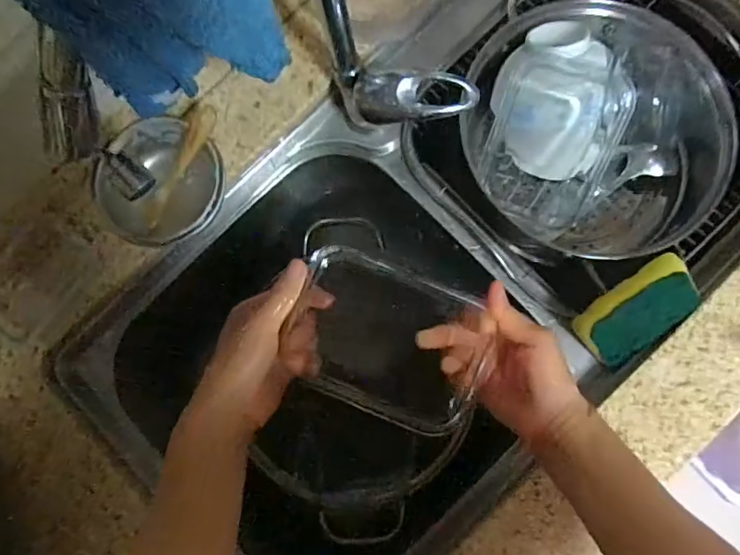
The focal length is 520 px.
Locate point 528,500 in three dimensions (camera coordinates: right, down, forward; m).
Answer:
(0.143, 0.201, 0.453)

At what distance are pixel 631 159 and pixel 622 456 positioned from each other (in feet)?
1.167

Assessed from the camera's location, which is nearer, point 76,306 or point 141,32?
point 141,32

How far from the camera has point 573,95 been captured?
497mm

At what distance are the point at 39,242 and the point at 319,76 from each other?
317mm

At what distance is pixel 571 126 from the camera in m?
0.512

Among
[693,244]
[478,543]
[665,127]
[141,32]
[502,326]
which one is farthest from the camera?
[665,127]

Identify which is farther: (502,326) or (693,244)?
(693,244)

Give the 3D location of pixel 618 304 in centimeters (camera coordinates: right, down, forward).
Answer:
(22.2, 2.4, 45.2)

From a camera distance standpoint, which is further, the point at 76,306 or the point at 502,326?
the point at 76,306

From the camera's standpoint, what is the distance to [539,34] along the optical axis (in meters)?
0.516

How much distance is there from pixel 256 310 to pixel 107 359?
25.9 cm

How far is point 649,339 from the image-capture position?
0.471 meters

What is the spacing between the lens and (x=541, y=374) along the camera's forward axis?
15.14 inches

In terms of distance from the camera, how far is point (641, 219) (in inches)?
22.60

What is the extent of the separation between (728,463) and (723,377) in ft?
0.324

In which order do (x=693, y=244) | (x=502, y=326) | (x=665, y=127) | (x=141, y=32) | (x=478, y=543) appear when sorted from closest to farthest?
1. (x=141, y=32)
2. (x=502, y=326)
3. (x=478, y=543)
4. (x=693, y=244)
5. (x=665, y=127)

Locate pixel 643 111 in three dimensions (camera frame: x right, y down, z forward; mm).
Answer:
(300, -182, 561)

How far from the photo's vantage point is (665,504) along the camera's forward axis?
1.096 feet

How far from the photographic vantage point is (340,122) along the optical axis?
1.850ft

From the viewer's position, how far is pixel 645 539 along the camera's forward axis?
0.332m

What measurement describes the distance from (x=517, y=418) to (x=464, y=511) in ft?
0.440

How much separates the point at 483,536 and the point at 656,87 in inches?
19.25
